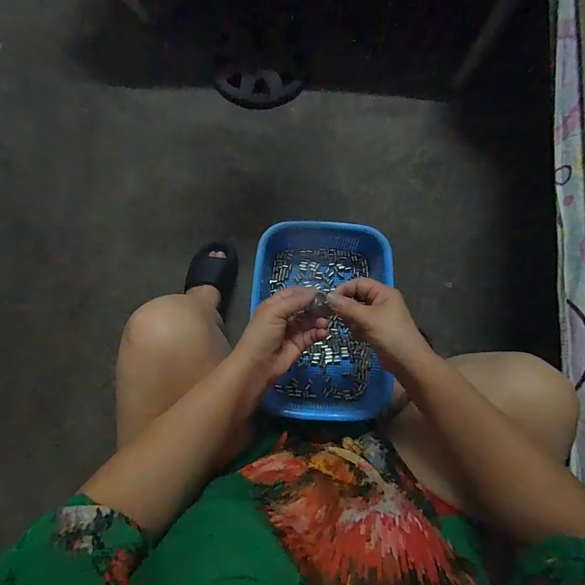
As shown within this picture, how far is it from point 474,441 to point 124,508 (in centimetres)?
32.8

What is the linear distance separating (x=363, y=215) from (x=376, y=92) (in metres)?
0.352

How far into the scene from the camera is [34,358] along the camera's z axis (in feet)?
2.770

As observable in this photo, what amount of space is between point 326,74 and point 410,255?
0.573 meters

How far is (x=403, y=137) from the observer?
3.079 feet

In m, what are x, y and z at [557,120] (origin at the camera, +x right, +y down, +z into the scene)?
(0.419, -0.271, 0.524)

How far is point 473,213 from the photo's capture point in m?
0.842

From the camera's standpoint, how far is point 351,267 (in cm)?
57.1

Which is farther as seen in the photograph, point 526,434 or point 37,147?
point 37,147

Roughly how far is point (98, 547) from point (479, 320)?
0.829 meters

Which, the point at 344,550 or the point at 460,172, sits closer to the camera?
the point at 344,550

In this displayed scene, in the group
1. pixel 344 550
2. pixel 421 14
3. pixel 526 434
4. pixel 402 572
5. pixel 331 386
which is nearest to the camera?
pixel 402 572

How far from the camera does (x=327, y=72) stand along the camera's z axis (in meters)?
0.951

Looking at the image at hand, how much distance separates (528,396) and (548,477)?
0.086 metres

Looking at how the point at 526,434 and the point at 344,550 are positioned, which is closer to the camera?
the point at 344,550

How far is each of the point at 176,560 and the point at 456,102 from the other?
3.459 ft

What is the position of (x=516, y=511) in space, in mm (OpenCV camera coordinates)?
(195, 191, 290)

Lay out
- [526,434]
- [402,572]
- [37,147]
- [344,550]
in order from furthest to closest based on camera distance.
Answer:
[37,147] > [526,434] > [344,550] > [402,572]

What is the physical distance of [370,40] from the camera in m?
0.897

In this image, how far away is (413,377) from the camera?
1.109ft

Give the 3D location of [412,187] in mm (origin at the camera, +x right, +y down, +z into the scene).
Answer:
(336, -294, 928)

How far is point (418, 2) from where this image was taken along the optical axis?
0.823 m

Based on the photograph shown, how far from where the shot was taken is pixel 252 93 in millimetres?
955
